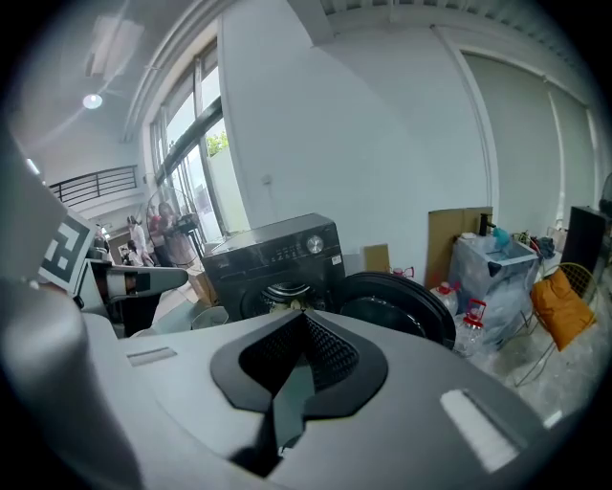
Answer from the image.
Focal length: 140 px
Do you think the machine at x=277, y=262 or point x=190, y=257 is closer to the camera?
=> machine at x=277, y=262
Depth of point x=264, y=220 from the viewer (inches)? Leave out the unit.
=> 56.9
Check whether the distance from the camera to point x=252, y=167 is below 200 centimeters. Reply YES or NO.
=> YES
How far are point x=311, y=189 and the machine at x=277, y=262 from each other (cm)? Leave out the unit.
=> 82.5
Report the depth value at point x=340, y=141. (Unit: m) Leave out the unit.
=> 0.951
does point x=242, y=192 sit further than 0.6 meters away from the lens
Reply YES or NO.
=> YES
